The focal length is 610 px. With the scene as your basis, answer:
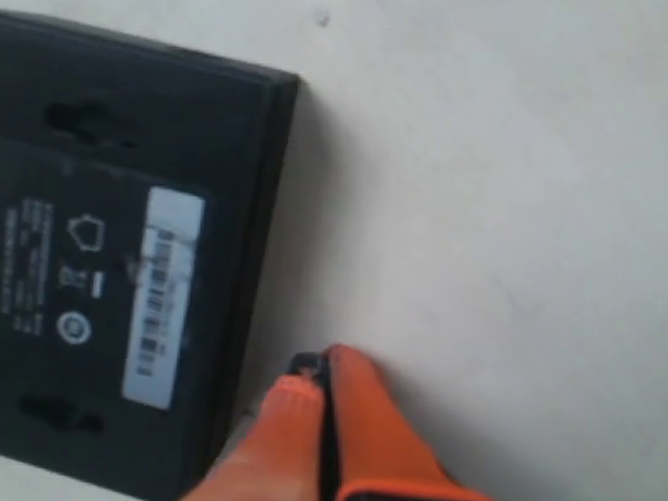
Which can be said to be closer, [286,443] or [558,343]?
[286,443]

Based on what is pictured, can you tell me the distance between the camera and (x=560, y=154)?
0.108m

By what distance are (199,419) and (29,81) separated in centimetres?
6.4

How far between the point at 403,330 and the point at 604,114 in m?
0.054

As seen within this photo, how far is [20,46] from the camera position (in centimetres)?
9.6

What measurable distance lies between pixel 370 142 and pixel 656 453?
0.082 m

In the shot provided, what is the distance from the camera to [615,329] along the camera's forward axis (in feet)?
0.380

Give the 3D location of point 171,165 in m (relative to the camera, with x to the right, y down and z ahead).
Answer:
(-0.026, -0.014, 0.096)

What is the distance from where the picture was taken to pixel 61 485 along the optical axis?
0.151 m

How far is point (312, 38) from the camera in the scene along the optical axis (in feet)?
0.361

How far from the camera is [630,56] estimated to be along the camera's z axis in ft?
0.335

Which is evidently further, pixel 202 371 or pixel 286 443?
pixel 202 371

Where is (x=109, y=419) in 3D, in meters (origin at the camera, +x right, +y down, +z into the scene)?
(-0.041, 0.031, 0.113)

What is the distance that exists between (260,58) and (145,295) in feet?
0.156

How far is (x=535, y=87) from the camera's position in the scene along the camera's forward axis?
0.347ft

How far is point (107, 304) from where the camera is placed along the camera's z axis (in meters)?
0.106

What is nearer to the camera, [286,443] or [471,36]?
[286,443]

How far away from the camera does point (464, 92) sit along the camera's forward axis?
0.355 ft

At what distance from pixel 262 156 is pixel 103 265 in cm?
3.3

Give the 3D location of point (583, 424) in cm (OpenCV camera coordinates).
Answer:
(4.9, 3.4, 12.2)

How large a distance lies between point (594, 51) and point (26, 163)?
0.316 ft
